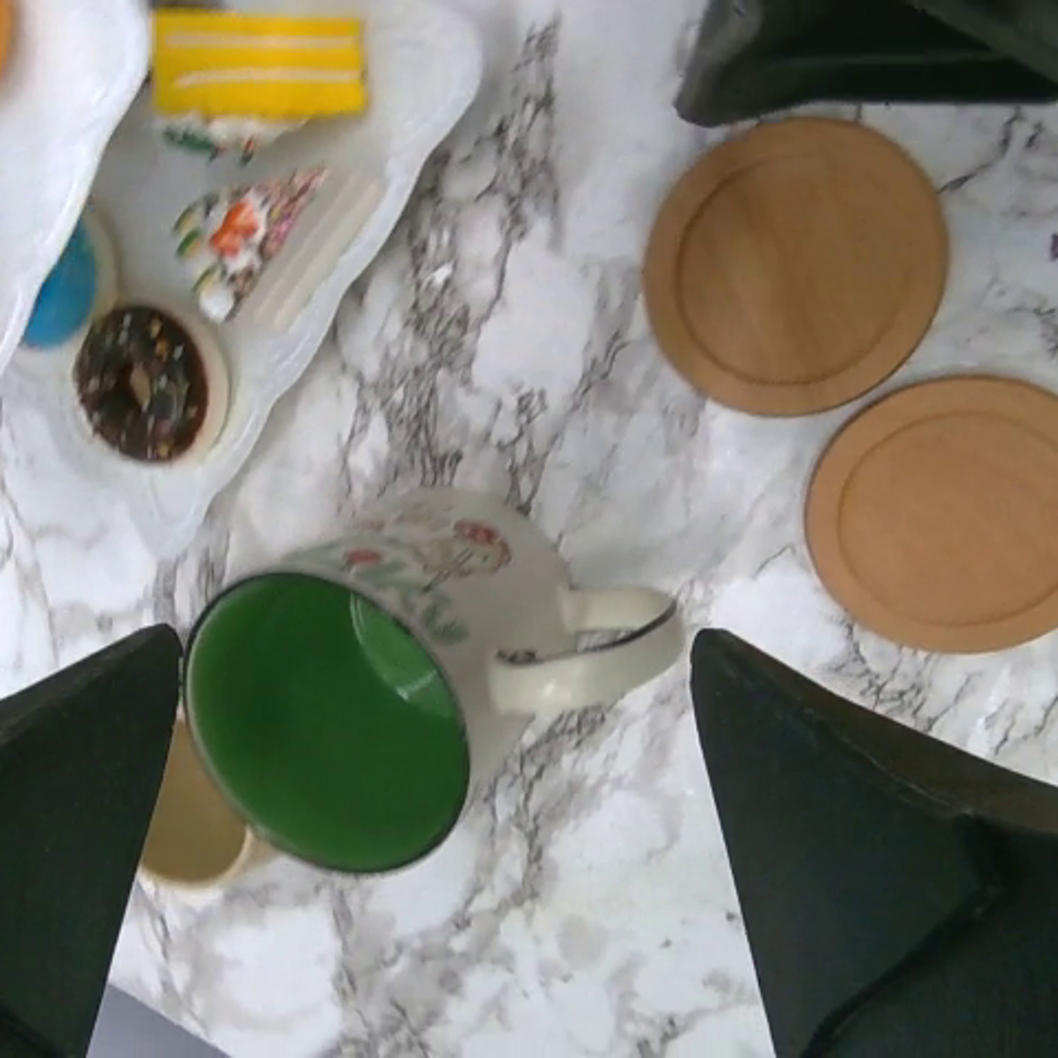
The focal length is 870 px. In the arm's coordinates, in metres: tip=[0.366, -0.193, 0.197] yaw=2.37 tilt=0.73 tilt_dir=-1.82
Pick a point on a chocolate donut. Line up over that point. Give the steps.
Chocolate donut: pixel (144, 375)
Spot straight below the gripper: (657, 474)
Gap right in the picture ≈ -0.206 m
Gap up in the picture ≈ 0.031 m
Picture right, in the arm's axes = (cos(yaw), sin(yaw)) = (cos(2.37), sin(2.37)) = (-0.717, 0.697)
Picture up, in the arm's axes = (-sin(yaw), cos(yaw)) = (-0.697, -0.717)
Move = gap right × picture right + gap up × picture up = -0.206 × (-0.717, 0.697) + 0.031 × (-0.697, -0.717) = (0.126, -0.166) m
New position = tip + move = (0.366, -0.193) + (0.126, -0.166) = (0.492, -0.359) m
Distance to move = √(0.126² + (-0.166)²) = 0.208 m
Lined up to begin with (within 0.02 m)? 0.208 ≥ 0.02, so no
